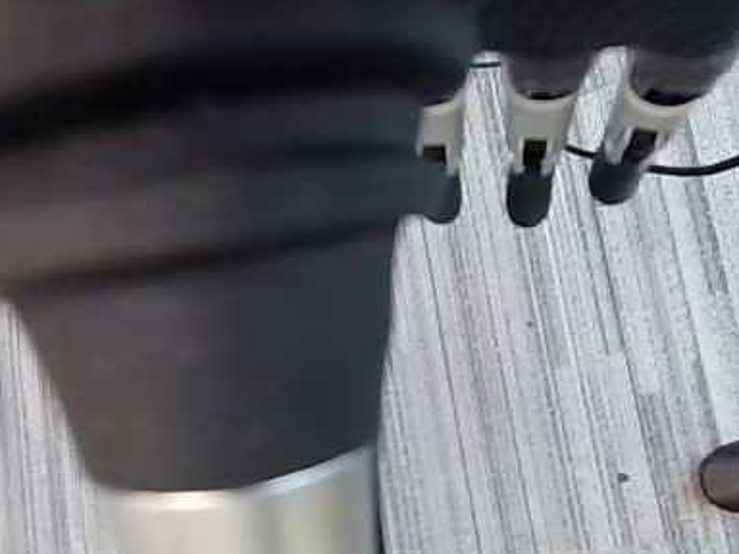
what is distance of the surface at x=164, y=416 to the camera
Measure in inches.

2.9 in, roughly.

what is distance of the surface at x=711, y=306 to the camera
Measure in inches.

19.5 in, roughly.

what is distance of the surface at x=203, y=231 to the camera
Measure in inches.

2.5 in, roughly.

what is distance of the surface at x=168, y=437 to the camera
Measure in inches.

2.9 in, roughly.

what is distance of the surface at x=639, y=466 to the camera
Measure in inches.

19.2 in, roughly.

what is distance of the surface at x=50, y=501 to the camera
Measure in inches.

32.9 in, roughly.

